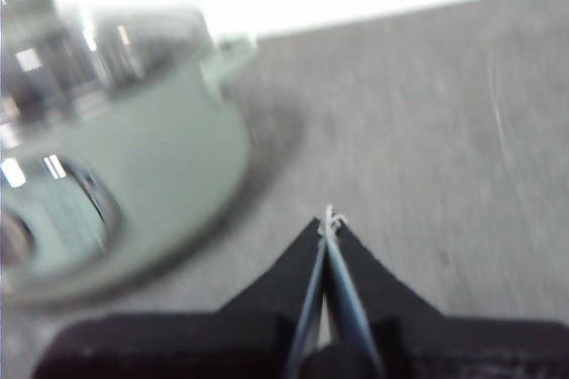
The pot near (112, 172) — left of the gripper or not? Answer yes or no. yes
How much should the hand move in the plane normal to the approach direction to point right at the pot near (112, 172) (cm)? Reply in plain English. To line the gripper up with the pot near (112, 172) in its own frame, it should move 13.1 centimeters left and 4.6 centimeters down.
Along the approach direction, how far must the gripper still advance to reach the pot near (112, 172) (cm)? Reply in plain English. For the fingertips to be even with the pot near (112, 172), the arm must advance 13.4 centimeters.
